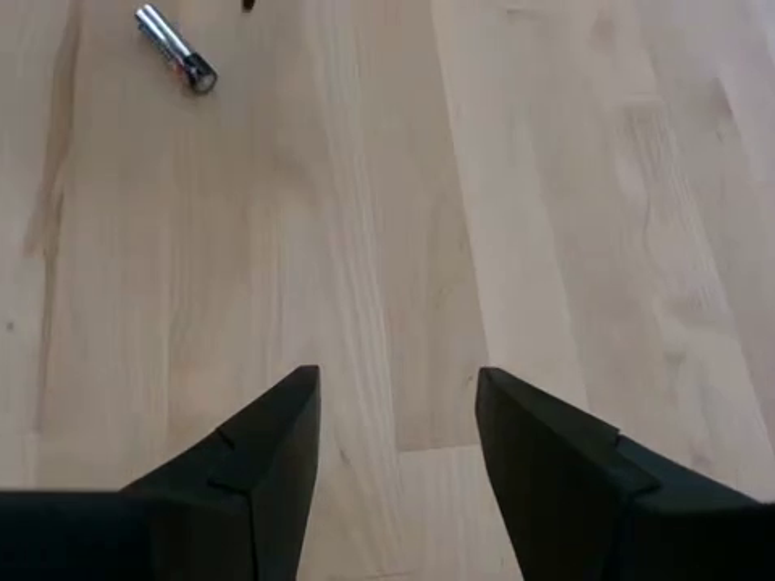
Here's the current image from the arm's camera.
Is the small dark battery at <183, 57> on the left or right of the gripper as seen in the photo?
Left!

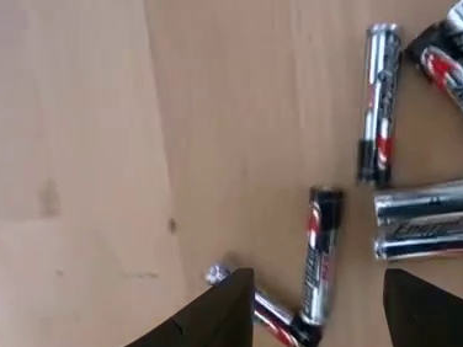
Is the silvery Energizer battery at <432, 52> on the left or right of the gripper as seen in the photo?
Right!

